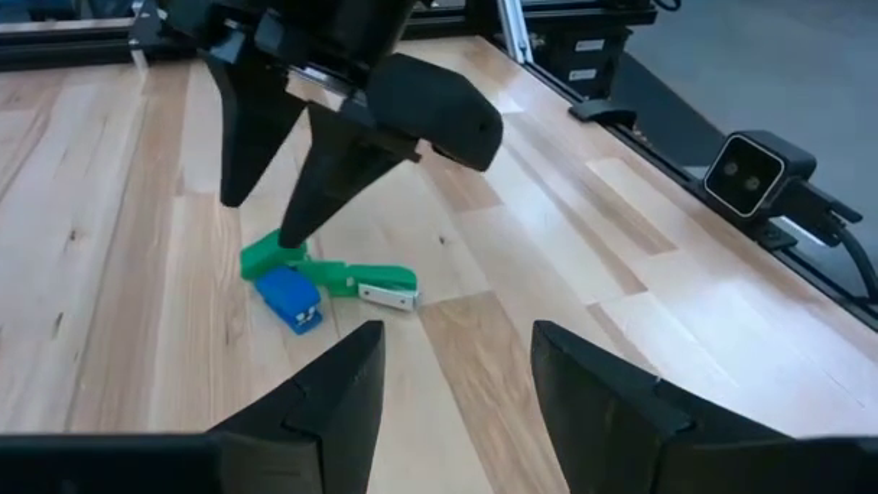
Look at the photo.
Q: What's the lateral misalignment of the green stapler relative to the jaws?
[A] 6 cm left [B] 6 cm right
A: [A] 6 cm left
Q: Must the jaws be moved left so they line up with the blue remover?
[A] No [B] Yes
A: [B] Yes
